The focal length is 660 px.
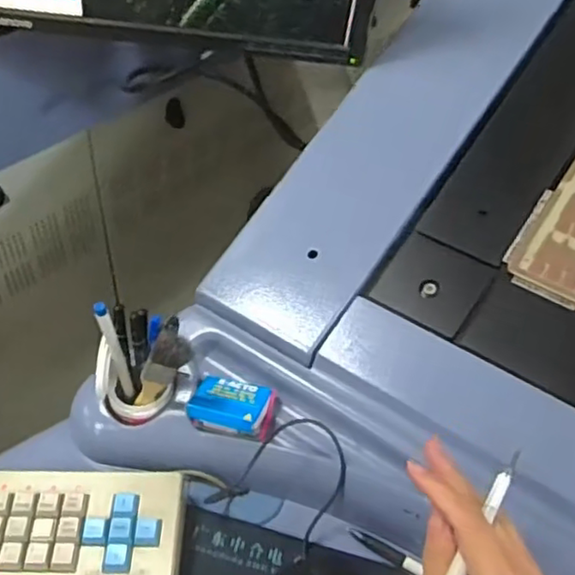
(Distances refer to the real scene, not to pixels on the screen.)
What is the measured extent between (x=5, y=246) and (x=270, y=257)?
52.9cm

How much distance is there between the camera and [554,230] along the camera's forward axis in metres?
0.547

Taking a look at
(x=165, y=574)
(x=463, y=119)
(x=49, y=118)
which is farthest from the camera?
(x=49, y=118)

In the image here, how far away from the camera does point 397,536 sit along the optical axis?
0.488m

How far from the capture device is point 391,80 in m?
0.622

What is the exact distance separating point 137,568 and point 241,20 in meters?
0.496

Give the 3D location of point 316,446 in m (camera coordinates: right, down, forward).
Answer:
(0.022, 0.124, 0.509)

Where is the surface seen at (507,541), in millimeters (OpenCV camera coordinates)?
(127, 147, 379)

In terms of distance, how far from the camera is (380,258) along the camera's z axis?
1.843ft

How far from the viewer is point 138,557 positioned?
452 millimetres

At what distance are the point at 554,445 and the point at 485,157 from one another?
0.250 metres

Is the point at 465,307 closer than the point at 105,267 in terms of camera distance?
Yes

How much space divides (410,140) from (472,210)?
0.275 feet

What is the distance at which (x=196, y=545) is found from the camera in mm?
488

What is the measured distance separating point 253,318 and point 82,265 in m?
0.605

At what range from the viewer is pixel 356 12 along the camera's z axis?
2.073 ft

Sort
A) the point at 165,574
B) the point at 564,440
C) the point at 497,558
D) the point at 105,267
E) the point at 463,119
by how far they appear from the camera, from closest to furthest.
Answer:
the point at 497,558, the point at 165,574, the point at 564,440, the point at 463,119, the point at 105,267

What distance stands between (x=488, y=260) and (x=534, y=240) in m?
0.039

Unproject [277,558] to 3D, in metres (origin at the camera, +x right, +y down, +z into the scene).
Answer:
(-0.008, 0.205, 0.487)

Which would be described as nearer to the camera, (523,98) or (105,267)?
(523,98)

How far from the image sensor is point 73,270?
1.068 metres

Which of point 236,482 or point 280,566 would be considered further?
point 236,482

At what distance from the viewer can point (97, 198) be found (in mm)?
1035
